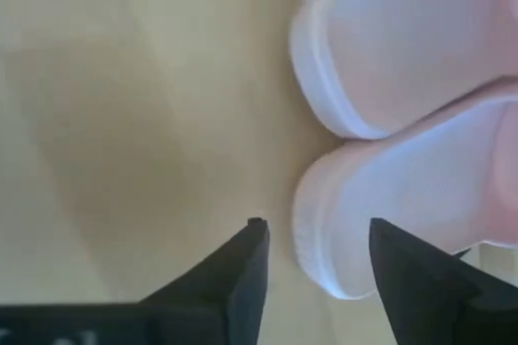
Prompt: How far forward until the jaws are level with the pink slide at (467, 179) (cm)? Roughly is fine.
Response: 11 centimetres forward.

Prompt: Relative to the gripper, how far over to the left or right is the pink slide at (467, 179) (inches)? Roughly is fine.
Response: Should be 4 inches right.

